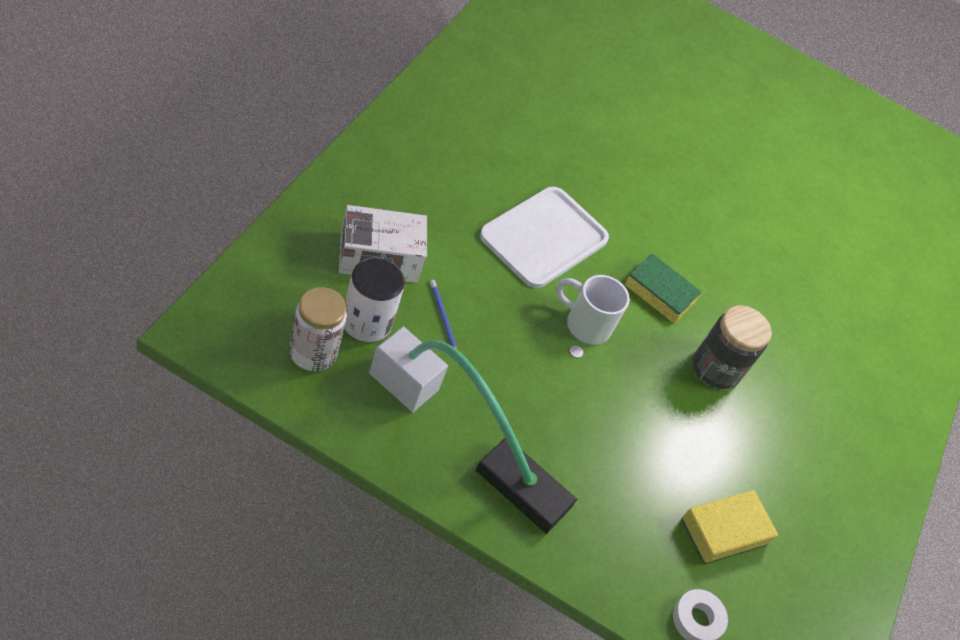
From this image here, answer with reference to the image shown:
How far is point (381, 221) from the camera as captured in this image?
1656mm

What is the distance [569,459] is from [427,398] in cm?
21.7

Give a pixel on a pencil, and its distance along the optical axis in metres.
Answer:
(443, 313), 1.659 metres

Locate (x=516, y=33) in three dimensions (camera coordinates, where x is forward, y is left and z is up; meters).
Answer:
(2.086, -0.068, 0.534)

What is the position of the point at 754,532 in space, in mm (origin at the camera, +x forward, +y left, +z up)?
(1532, -376, -291)

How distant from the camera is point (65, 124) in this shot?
8.491 ft

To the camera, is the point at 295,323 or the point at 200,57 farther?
the point at 200,57

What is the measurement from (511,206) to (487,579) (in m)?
0.776

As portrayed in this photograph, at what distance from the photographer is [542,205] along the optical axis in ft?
6.040

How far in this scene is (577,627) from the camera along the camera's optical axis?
216.6 cm

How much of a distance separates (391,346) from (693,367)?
0.486 meters

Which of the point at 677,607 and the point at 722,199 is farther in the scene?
the point at 722,199

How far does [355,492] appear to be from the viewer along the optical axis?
2.221 meters

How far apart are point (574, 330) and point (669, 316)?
0.553 feet

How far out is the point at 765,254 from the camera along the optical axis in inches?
74.90

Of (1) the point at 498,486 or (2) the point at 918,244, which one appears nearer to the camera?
(1) the point at 498,486

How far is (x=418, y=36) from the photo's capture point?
3.058 meters

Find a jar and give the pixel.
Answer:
[731, 347]

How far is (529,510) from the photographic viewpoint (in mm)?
1488
